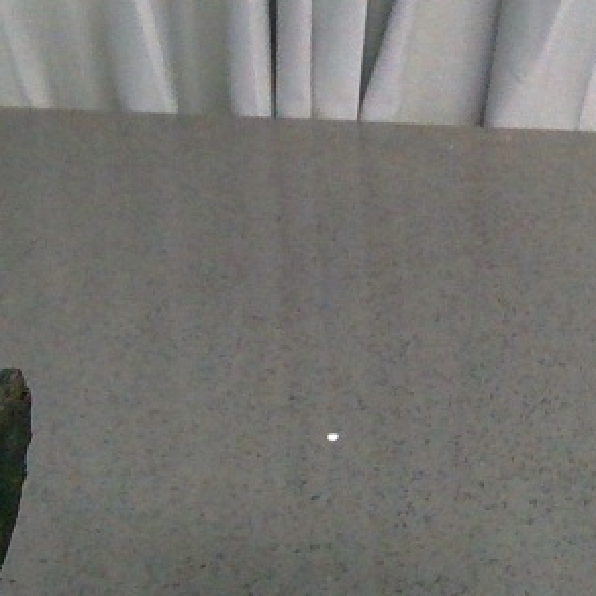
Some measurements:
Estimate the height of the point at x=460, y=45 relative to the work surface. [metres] Around 0.066m.
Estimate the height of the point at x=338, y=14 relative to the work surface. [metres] Around 0.097m.
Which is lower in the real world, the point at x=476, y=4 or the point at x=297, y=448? The point at x=297, y=448.
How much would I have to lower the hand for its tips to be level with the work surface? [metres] Around 0.236m.
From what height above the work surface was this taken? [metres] Around 0.310m.
